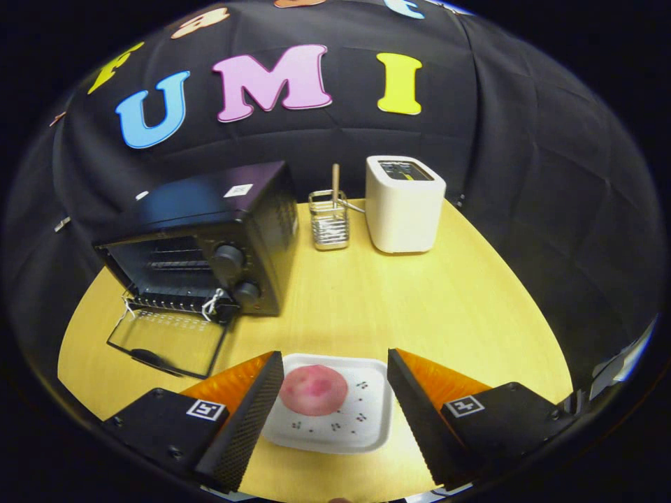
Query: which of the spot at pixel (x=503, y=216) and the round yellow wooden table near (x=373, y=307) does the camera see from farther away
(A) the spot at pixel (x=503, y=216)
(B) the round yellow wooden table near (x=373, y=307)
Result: A
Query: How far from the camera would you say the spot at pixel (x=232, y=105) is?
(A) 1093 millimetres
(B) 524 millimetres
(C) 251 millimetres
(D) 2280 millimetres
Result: B
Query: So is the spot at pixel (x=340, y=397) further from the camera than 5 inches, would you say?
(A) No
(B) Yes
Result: B
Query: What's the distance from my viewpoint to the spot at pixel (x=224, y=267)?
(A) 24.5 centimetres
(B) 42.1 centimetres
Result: A
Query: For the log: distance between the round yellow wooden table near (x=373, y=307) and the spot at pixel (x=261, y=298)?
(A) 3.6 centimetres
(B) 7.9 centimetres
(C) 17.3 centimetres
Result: C
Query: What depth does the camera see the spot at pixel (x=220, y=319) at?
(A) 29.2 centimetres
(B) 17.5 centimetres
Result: A
